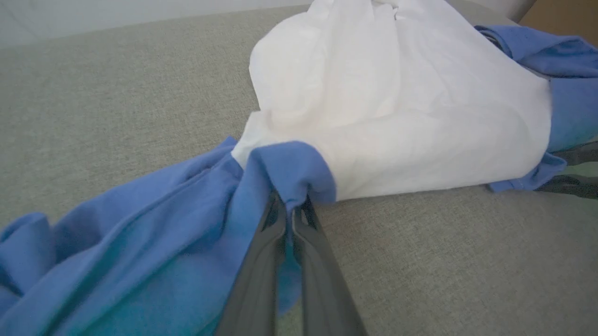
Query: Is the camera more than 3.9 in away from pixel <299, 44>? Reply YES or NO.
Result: YES.
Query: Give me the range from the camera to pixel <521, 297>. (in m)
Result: 0.130 m.
